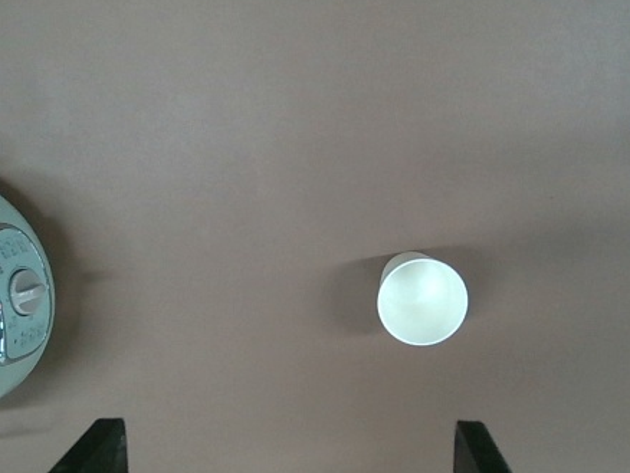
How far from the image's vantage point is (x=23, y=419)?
60.0cm

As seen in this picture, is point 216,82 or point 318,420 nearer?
point 216,82

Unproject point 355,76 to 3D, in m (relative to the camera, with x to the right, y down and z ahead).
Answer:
(0.039, -0.150, 0.525)

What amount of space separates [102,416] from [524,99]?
0.54 m

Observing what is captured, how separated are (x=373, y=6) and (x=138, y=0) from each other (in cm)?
21.8

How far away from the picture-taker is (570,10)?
507mm

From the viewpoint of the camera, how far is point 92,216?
1.832 feet

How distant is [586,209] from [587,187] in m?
0.02

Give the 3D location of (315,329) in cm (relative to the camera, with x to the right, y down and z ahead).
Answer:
(0.1, 9.6, 57.0)

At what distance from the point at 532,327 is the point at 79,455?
51.4cm

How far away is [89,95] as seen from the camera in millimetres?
537

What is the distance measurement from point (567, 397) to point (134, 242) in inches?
18.59

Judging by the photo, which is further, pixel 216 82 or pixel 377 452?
pixel 377 452

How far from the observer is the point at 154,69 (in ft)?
1.74

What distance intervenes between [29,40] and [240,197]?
0.812 ft

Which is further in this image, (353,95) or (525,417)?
(525,417)

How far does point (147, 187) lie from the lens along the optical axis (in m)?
0.55

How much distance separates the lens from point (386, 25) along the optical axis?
0.52m

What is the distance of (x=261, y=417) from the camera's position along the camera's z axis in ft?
1.93

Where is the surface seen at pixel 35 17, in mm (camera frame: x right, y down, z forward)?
(-263, -206, 527)

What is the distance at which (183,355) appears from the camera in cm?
58.0
